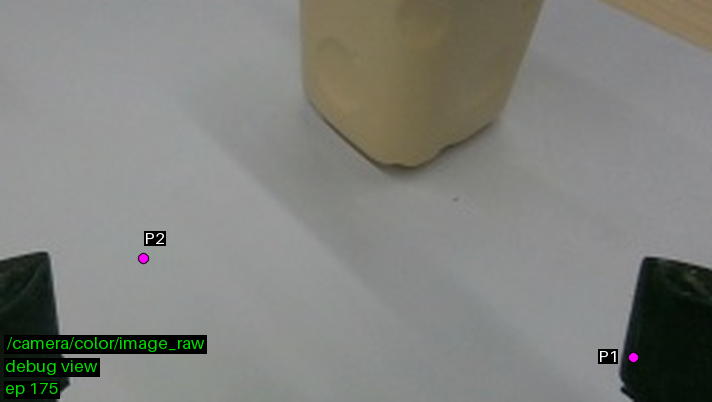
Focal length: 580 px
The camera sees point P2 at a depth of 24.0 centimeters.
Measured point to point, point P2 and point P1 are 20.0 centimeters apart.
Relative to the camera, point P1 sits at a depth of 9.1 centimeters.
